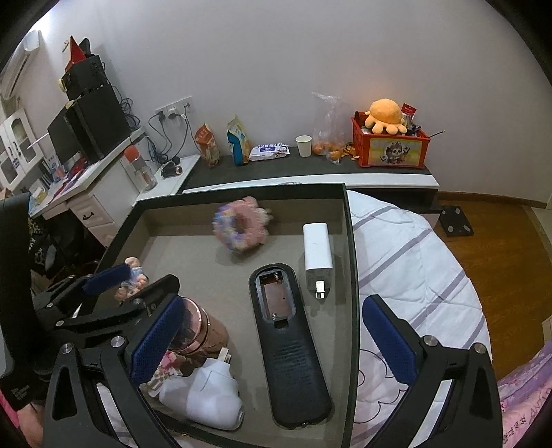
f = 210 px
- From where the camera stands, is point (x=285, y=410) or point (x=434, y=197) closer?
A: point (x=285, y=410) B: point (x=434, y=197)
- A
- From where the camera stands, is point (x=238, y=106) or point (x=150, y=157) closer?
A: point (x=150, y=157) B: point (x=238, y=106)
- B
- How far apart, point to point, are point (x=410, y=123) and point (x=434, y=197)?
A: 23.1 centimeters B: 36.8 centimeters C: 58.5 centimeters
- B
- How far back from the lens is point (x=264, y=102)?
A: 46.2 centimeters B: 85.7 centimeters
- B
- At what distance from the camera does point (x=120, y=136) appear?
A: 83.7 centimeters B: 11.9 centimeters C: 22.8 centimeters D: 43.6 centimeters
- A
